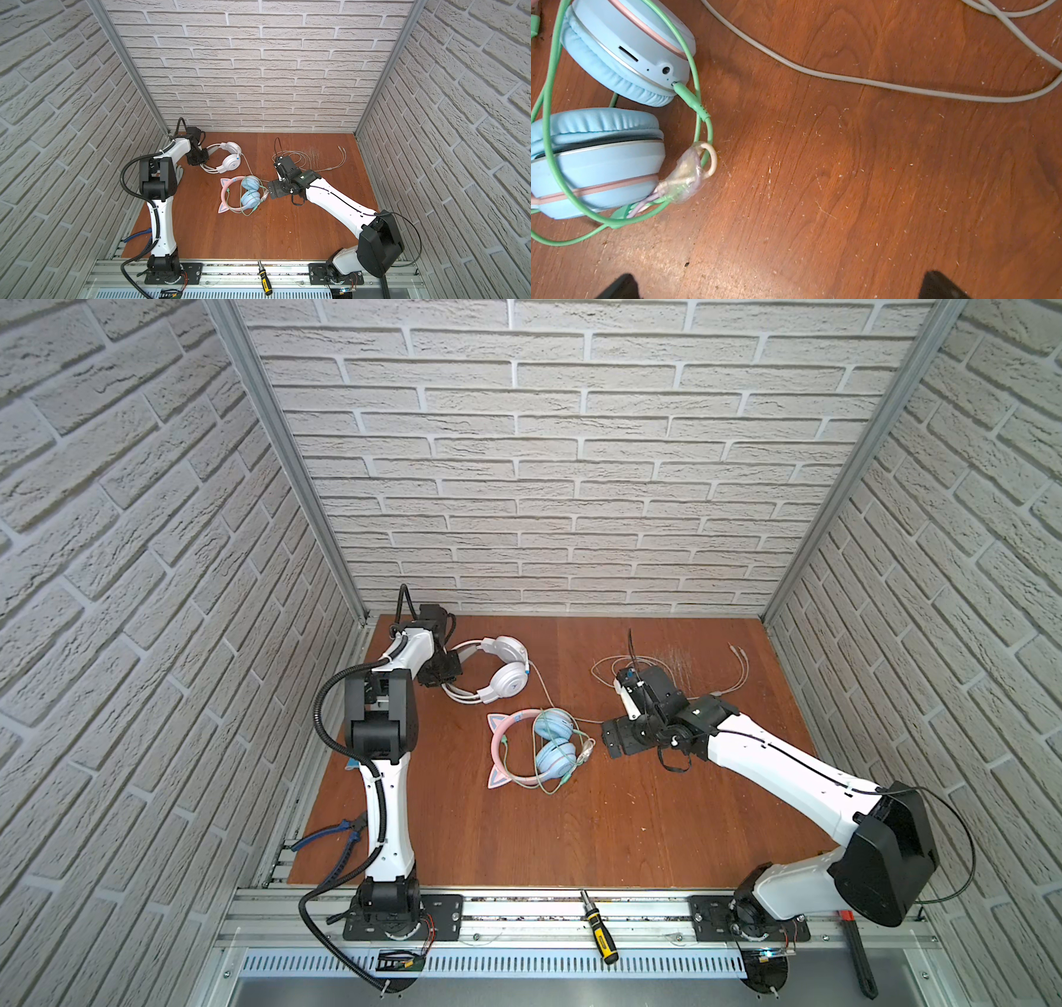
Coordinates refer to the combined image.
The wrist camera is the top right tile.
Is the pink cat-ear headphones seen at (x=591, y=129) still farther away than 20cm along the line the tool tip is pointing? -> No.
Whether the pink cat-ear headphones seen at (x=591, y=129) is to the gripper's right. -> No.
